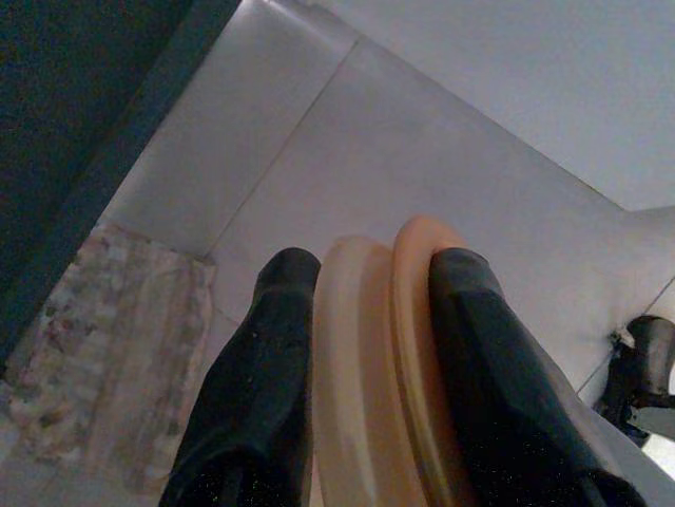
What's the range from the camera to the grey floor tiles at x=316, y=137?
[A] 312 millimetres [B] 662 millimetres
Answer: [B] 662 millimetres
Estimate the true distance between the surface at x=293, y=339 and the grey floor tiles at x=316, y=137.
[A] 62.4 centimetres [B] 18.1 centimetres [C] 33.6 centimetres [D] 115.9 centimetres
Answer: [A] 62.4 centimetres
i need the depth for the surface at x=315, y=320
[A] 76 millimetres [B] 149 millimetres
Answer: [A] 76 millimetres
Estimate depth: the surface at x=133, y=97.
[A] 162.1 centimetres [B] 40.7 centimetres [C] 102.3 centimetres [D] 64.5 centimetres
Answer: [D] 64.5 centimetres
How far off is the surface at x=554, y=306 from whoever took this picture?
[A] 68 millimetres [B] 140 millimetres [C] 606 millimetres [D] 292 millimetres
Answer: [C] 606 millimetres
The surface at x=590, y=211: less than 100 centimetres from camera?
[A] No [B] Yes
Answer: [B] Yes
